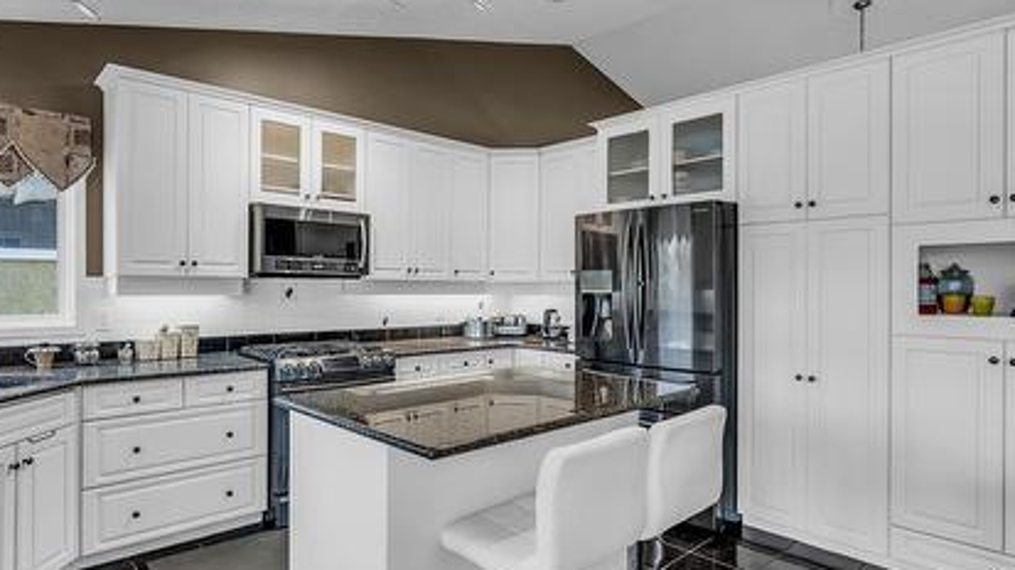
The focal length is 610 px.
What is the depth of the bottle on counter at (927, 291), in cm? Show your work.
Edges: (927, 262), (927, 314)
Actual span ≈ 25.6 cm
Span in pixels = 314 − 262 = 52 px
Depth = focal length × actual span ÷ span in pixels = 610 × 25.6 ÷ 52 = 300.3 cm
